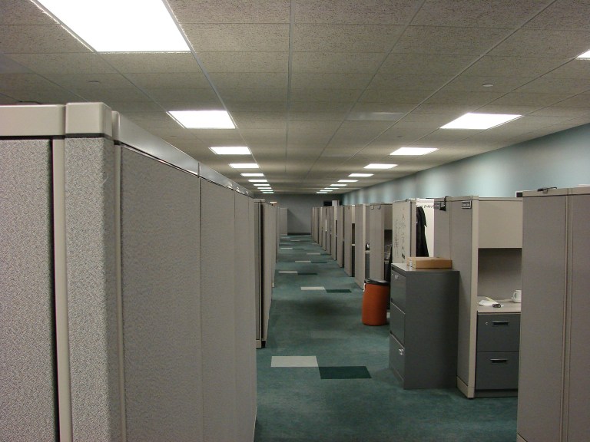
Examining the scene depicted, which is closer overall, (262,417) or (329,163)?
(262,417)

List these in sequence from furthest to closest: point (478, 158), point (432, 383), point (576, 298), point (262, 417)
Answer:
point (478, 158)
point (432, 383)
point (262, 417)
point (576, 298)

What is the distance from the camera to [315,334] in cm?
464

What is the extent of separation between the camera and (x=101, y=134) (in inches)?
17.1

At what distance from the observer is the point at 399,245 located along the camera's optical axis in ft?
16.5

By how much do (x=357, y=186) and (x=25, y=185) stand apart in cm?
1750

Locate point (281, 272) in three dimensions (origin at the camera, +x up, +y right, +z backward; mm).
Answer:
(-1186, -308, -9336)

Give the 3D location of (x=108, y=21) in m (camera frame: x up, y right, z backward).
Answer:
(1.25, -1.16, -2.55)

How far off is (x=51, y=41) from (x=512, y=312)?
151 inches

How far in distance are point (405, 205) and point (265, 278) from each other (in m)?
1.84

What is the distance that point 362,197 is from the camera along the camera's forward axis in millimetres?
19078

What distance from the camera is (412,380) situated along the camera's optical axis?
126 inches

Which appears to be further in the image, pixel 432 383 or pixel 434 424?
pixel 432 383

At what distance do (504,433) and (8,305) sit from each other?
9.62 feet

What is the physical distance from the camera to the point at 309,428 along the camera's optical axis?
260cm

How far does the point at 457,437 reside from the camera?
251 cm

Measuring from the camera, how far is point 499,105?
176 inches

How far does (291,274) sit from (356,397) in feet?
19.9

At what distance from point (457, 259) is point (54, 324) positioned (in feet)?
10.6

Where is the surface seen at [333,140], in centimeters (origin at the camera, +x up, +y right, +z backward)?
(130, 62, -661)

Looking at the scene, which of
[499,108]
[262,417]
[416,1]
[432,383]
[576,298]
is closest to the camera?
[576,298]

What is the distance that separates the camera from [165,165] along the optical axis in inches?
25.0

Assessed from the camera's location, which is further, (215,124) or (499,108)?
(215,124)
